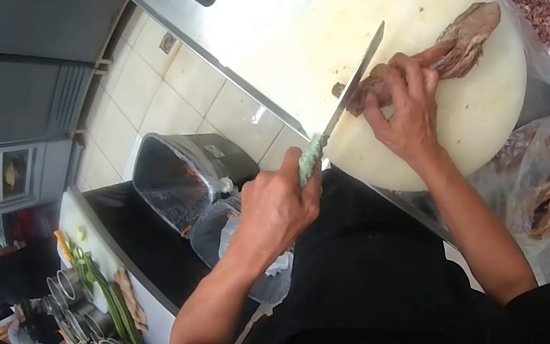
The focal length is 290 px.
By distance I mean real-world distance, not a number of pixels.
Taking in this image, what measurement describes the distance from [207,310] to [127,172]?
164.0 cm

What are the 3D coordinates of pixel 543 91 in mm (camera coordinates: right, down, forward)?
(492, -133, 344)

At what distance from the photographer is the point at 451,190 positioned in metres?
0.312

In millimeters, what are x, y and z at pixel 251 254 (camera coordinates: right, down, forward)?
(-27, 89, 302)

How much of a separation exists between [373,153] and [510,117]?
221mm

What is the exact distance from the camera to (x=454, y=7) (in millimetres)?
305

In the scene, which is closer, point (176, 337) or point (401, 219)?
point (176, 337)

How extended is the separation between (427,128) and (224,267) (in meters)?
0.299

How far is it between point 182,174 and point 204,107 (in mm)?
373

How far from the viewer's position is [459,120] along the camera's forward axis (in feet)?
1.135

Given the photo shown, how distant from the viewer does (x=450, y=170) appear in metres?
0.320

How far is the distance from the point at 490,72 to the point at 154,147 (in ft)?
3.838

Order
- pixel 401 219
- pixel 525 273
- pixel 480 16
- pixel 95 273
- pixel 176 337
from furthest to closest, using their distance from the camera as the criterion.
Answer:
pixel 95 273, pixel 401 219, pixel 176 337, pixel 480 16, pixel 525 273

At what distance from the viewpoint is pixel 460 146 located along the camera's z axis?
1.152ft

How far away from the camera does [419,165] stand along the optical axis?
0.333 metres

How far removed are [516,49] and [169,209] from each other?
1.187m

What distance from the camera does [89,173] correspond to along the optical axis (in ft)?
5.832

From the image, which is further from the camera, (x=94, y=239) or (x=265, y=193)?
(x=94, y=239)

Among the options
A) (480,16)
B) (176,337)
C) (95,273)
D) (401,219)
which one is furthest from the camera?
(95,273)

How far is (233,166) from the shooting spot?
3.858ft

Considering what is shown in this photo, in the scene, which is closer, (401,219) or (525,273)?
(525,273)

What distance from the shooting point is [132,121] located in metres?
1.590

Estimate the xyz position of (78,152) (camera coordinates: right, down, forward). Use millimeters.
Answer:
(-1417, -69, 1700)
